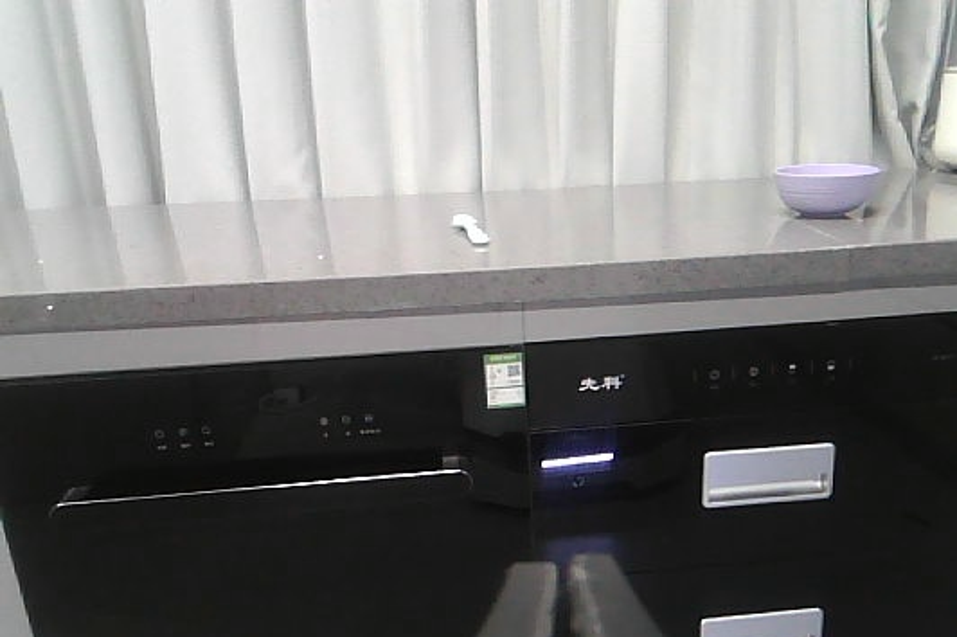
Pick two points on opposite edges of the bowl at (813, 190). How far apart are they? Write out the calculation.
Real size ≈ 11.7 cm
Endpoints: (779, 190), (875, 190)
Apparent size = 875 − 779 = 96 px
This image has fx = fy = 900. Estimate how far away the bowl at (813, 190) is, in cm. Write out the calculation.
Distance = focal length × real size / apparent size = 900 × 11.7 / 96 = 109.7 cm
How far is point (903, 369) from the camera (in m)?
1.075
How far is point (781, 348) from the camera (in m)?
1.046
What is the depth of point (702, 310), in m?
1.015
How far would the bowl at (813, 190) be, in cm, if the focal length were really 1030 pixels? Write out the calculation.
Distance = focal length × real size / apparent size = 1030 × 11.7 / 96 = 125.5 cm
